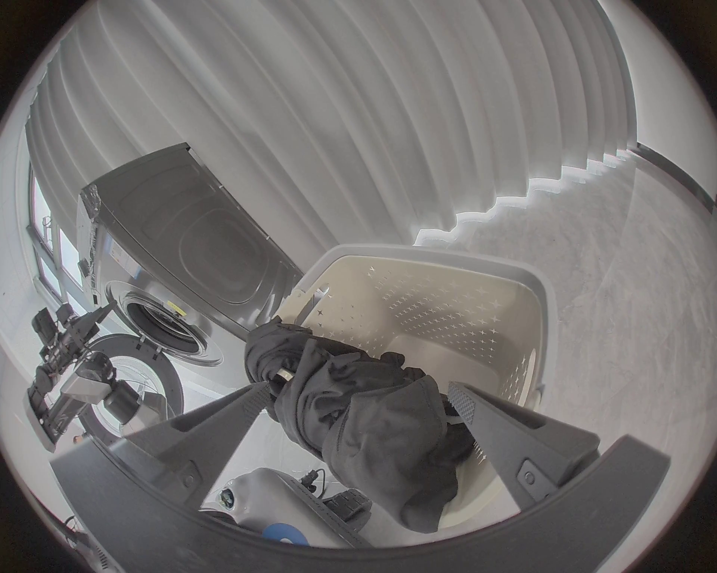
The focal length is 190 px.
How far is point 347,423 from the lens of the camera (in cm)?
16.8

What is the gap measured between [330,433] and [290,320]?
0.227m

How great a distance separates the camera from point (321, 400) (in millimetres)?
194

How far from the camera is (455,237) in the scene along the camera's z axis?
0.730m

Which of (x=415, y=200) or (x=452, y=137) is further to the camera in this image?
(x=415, y=200)

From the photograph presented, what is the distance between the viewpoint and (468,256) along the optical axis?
209mm

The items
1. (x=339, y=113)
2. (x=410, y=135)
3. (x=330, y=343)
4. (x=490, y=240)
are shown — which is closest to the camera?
(x=330, y=343)

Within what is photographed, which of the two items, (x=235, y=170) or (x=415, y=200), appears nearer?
(x=235, y=170)

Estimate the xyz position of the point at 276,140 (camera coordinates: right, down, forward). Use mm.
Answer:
(-254, -449, 482)

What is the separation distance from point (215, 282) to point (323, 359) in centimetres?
37.1

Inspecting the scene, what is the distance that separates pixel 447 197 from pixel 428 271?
20.47 inches

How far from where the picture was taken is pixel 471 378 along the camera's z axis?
0.402 metres

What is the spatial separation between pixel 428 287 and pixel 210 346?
63.4 centimetres

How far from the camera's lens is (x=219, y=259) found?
455 mm

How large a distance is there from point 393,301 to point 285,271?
0.457 metres

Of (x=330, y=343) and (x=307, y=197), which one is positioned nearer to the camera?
(x=330, y=343)

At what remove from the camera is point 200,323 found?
39.4 centimetres

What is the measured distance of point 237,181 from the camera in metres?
0.548

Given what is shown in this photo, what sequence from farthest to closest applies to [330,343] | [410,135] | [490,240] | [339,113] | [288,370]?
1. [490,240]
2. [410,135]
3. [339,113]
4. [330,343]
5. [288,370]

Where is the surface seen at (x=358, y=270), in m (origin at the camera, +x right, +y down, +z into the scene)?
(0.000, -0.032, 0.405)

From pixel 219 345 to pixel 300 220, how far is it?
0.535 meters

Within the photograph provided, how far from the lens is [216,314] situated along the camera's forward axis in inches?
15.67

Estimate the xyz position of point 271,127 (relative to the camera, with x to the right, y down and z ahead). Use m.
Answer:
(-0.267, -0.485, 0.458)
